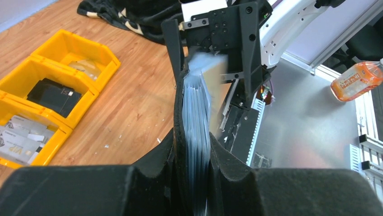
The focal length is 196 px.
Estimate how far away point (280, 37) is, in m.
0.490
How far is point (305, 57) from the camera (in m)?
0.856
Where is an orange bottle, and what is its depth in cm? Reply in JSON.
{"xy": [356, 80], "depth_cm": 70.4}
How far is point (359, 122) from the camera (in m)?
0.760
